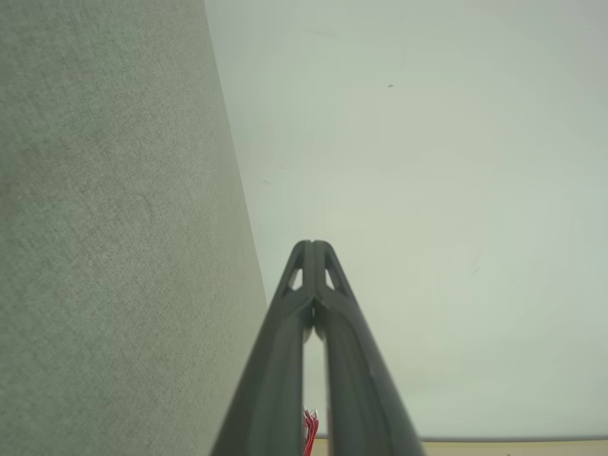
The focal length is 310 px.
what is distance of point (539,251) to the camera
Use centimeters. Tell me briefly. Depth: 62.1 cm.
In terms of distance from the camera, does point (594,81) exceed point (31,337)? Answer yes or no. Yes.
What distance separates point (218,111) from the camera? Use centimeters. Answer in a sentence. That's 37.2 cm.
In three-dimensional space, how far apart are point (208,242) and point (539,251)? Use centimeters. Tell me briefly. Straight line: 65.9 cm.
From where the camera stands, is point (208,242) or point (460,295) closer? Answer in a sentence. I'd say point (208,242).
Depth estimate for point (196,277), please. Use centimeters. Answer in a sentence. It's 27.7 cm away.
